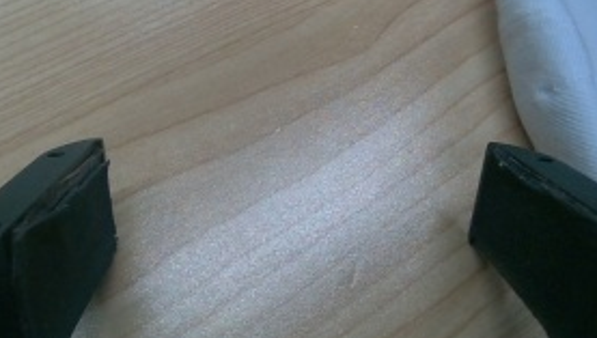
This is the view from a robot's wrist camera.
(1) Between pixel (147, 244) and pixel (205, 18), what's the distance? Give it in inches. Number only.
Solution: 2.6
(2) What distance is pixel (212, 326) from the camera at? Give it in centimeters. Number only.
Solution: 9.5
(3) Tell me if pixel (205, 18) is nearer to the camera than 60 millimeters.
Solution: No.
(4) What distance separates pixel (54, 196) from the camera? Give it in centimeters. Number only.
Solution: 7.3
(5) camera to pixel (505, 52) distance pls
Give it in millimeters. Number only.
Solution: 125
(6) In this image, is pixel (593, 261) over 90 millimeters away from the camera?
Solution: No.
